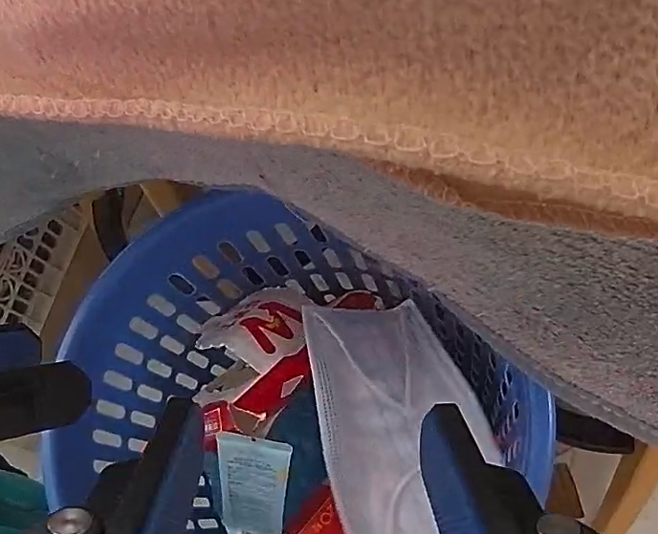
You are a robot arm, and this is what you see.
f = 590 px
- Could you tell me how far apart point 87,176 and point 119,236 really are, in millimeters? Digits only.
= 361
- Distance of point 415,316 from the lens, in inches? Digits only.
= 13.5
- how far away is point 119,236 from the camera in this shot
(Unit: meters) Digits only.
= 0.591
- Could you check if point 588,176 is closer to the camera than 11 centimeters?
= Yes.
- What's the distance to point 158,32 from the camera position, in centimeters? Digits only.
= 8.0
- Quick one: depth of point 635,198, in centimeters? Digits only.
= 6.2
